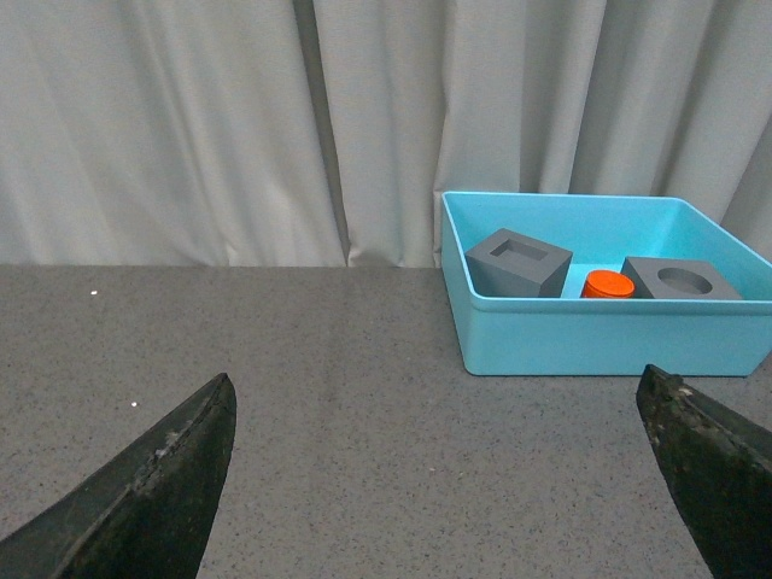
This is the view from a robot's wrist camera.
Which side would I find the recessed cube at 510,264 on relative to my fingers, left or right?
right
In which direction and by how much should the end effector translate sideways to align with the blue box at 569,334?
right: 162 mm
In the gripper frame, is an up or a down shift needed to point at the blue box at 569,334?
down
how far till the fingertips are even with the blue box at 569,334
289 mm
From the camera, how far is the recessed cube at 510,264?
501 mm
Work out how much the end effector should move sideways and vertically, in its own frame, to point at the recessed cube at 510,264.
right: 121 mm, down: 155 mm
